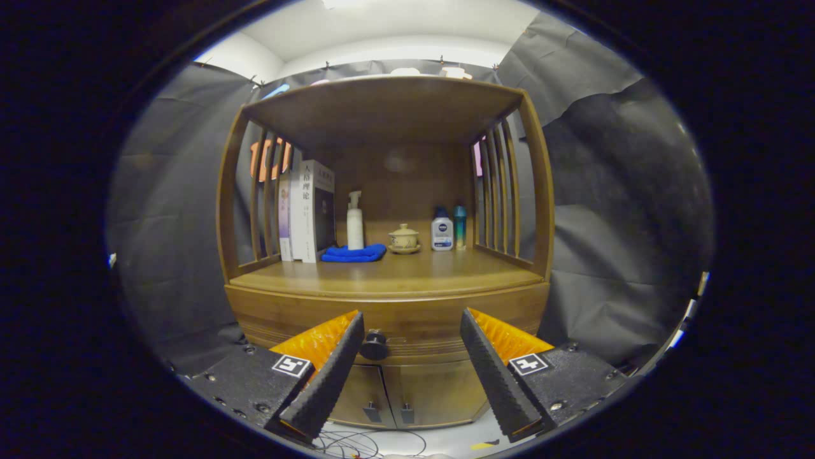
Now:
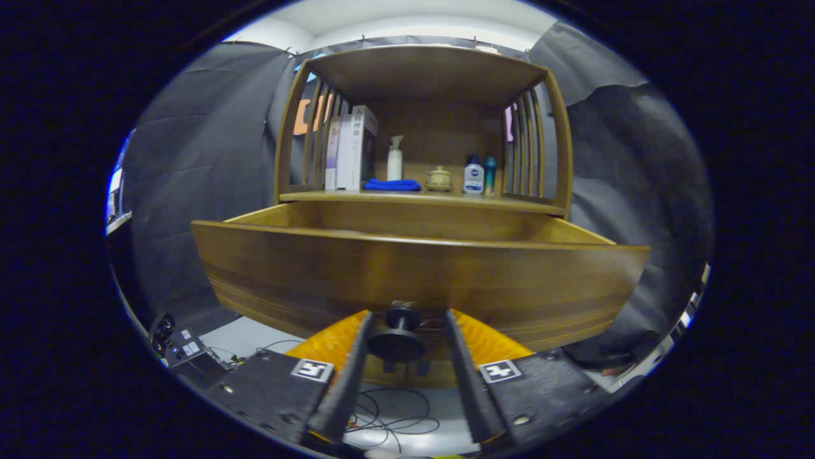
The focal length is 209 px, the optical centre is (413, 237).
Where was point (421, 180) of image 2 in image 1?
[385, 241]
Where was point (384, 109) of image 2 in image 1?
[341, 157]
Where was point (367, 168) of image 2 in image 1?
[324, 233]
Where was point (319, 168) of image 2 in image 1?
[273, 236]
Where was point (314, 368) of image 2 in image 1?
on the gripper
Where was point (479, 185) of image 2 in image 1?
[448, 240]
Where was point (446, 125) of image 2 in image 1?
[408, 173]
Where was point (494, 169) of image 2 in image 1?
[464, 219]
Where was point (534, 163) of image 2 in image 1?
[510, 215]
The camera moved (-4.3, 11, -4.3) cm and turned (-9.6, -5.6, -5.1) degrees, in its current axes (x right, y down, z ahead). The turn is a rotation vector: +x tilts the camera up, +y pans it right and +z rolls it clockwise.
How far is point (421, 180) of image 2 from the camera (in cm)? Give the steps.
Match in image 1: (385, 241)
Lens distortion: too large to triangulate
Depth by eye ≈ 65.8 cm
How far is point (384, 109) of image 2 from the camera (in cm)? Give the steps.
Match in image 1: (341, 157)
Lens distortion: too large to triangulate
Depth by eye ≈ 58.6 cm
